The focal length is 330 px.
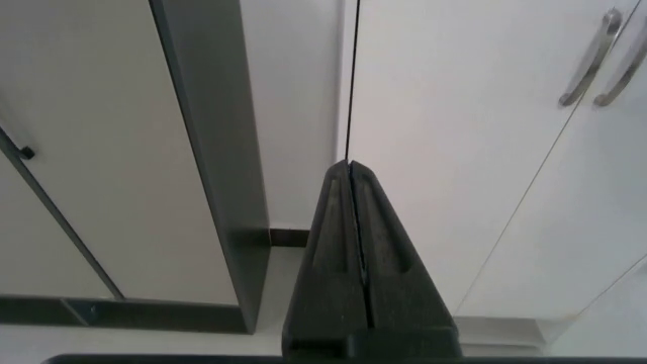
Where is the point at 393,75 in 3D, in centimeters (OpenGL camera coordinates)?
(7.0, 11.0, -32.7)

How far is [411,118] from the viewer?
0.36 metres

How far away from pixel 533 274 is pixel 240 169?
0.53 m

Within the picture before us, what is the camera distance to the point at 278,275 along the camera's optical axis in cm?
83.7

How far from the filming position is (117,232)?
51.1 cm

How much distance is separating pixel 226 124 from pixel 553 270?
0.57 metres

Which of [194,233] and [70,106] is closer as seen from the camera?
[70,106]

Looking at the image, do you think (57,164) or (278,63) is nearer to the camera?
(57,164)

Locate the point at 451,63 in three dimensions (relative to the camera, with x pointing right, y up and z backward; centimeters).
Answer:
(12.3, 11.8, -31.6)

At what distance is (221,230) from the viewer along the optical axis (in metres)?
0.51

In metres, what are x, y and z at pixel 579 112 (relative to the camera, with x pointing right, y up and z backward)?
(0.268, 0.077, -0.343)

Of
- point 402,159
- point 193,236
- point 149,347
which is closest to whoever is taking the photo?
point 402,159

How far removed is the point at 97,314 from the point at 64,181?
417 mm

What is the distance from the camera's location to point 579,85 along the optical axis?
322mm

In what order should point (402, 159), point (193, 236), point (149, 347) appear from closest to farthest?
point (402, 159) → point (193, 236) → point (149, 347)

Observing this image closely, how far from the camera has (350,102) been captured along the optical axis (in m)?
0.35

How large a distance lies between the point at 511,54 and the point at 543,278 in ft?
1.38

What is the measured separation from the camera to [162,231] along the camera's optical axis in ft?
1.66

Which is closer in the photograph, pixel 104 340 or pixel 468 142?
pixel 468 142

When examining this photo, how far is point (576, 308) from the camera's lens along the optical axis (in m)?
0.61

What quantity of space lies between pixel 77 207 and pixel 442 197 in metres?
0.52

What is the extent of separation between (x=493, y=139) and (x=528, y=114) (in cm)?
4.1

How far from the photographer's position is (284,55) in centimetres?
57.6
